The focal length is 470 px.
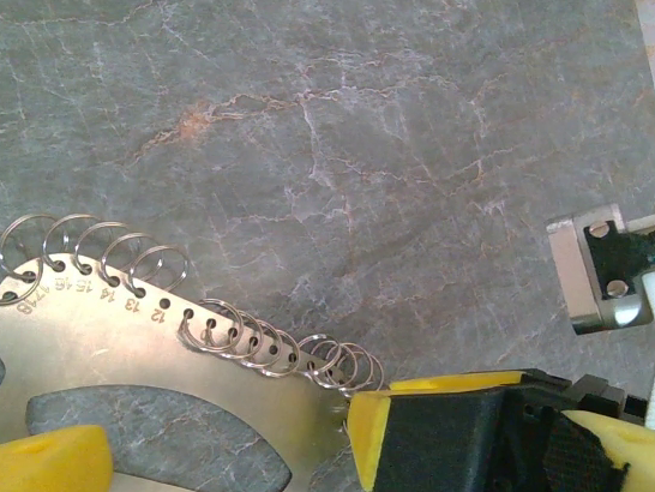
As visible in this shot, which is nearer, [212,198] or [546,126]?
[212,198]

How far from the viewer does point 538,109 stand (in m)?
0.382

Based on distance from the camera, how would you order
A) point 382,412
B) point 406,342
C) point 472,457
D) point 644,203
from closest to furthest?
point 472,457, point 382,412, point 406,342, point 644,203

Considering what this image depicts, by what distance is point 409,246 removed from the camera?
26.5cm

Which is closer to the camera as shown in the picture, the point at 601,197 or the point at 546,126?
the point at 546,126

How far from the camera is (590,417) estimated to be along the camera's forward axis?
0.099 meters

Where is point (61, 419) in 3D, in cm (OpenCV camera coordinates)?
(-8.8, 5.8, 15.3)

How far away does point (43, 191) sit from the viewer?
0.165 metres

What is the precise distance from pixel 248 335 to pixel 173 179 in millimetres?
71

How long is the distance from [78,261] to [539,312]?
0.287 metres

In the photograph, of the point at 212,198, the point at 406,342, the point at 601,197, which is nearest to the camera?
the point at 212,198

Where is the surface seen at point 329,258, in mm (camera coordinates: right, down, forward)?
(1, 6, 231)

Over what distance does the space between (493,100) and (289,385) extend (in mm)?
259

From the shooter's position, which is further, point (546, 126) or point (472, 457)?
point (546, 126)

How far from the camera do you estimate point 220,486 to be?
178 mm

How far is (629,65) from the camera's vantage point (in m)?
0.520

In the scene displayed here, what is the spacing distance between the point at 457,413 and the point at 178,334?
10.5 centimetres

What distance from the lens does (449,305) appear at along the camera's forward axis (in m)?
0.273

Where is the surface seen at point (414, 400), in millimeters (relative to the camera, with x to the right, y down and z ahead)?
(29, 51, 154)

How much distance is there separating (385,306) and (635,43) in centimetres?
50.9

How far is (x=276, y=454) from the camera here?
0.194m

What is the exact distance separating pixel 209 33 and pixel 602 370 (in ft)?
1.172

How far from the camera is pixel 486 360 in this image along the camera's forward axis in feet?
0.928
